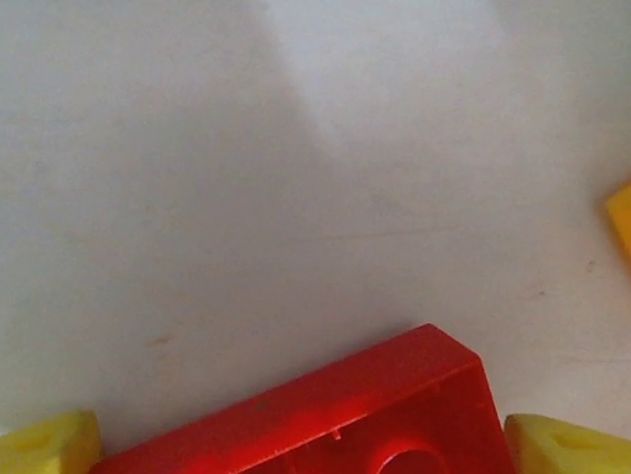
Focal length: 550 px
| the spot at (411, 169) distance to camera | 98 mm |
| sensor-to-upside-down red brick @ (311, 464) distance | 84 mm |
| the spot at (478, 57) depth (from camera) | 98 mm |
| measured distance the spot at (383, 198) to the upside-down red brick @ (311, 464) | 46 mm |
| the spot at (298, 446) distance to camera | 86 mm |
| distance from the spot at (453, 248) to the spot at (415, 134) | 22 mm |
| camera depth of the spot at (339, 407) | 85 mm |
